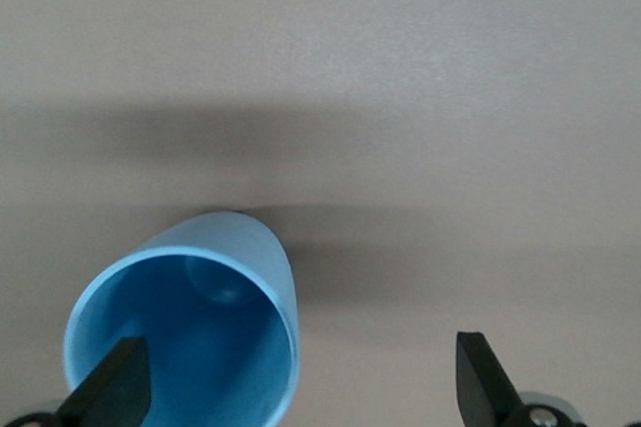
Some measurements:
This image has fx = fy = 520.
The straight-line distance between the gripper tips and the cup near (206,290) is 0.12 m.
